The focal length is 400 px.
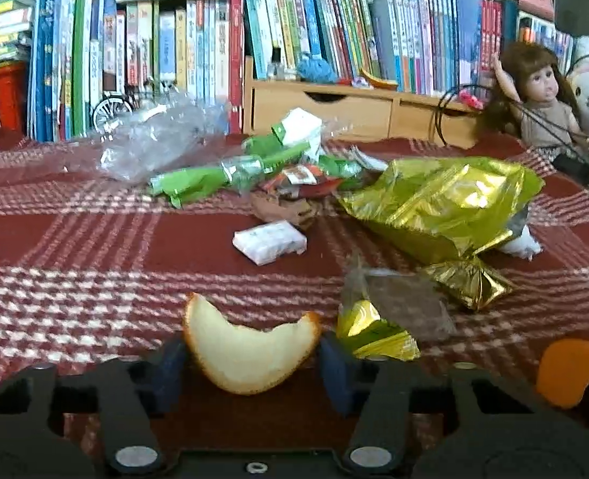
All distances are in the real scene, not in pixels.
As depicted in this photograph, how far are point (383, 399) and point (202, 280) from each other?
0.152 m

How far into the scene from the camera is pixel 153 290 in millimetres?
203

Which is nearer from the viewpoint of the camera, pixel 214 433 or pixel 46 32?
pixel 214 433

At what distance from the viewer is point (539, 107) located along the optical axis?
1.858ft

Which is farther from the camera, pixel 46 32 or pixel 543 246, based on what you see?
pixel 46 32

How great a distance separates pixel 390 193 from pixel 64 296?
237 mm

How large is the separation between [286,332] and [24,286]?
0.155m

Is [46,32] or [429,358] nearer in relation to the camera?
[429,358]

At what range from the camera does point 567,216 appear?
380 millimetres

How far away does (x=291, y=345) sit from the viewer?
145mm

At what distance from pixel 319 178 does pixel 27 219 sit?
0.774 feet

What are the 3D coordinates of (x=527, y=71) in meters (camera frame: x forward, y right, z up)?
(0.539, 0.393, 0.275)

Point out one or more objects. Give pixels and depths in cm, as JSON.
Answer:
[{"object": "pale peel", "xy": [248, 354], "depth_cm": 14.2}]

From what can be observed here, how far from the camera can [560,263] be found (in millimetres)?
280

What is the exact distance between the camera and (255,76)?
62.2 cm

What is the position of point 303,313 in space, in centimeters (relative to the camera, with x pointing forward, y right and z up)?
(20.2, 0.5, -3.7)

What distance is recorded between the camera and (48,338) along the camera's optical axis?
157mm

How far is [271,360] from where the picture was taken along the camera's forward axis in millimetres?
140
